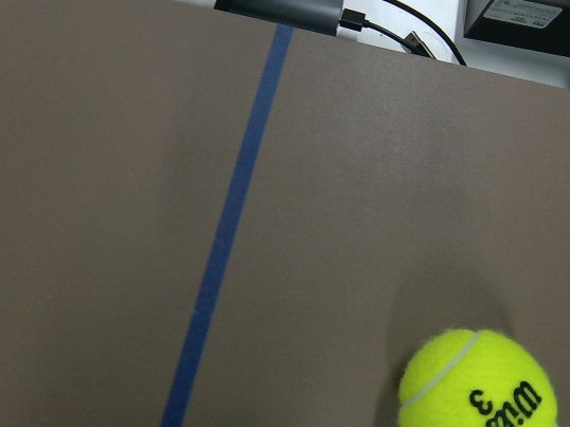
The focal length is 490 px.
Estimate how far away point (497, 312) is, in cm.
25.3
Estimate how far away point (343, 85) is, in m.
0.27
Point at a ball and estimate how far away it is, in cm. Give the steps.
Position in the image: (469, 378)
Edges: (403, 378), (548, 378)
Apparent size = 548 - 403 = 145 px
True size ≈ 6.0 cm
Depth = focal length × true size / apparent size = 490 × 6.0 / 145 = 20.3 cm
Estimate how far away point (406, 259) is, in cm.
25.5
